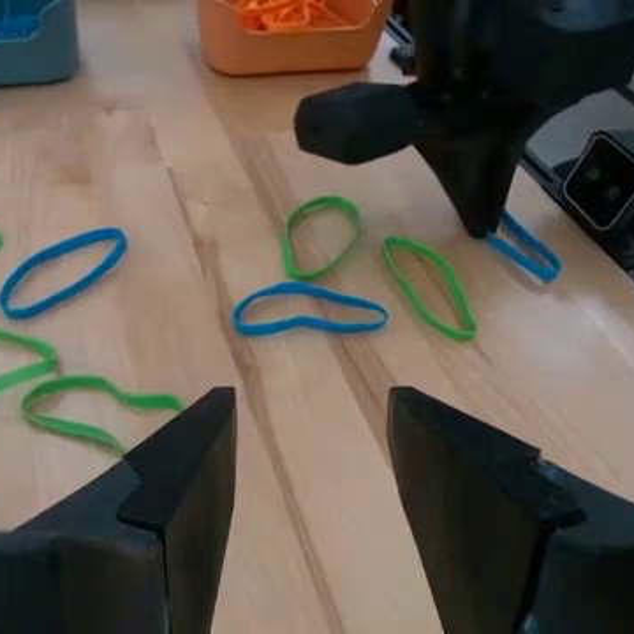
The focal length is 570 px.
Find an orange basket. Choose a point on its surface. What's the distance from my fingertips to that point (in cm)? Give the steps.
Where the fingertips would meet: at (314, 422), depth ≈ 11.0 cm
Orange basket: at (243, 51), depth ≈ 42.4 cm
Forward = object depth - fingertip depth = 42.4 - 11.0 = 31.4 cm
Right of the fingertips ≈ -2.3 cm
Down from the fingertips ≈ -22.1 cm
Straight-line distance = sqrt(forward^2 + right^2 + down^2) = sqrt(31.4^2 + (-2.3)^2 + (-22.1)^2) = 38.5 cm
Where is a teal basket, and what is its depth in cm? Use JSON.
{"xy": [32, 58], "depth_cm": 40.5}
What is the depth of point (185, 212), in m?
0.34
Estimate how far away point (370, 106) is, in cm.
26.0
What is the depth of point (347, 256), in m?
0.32
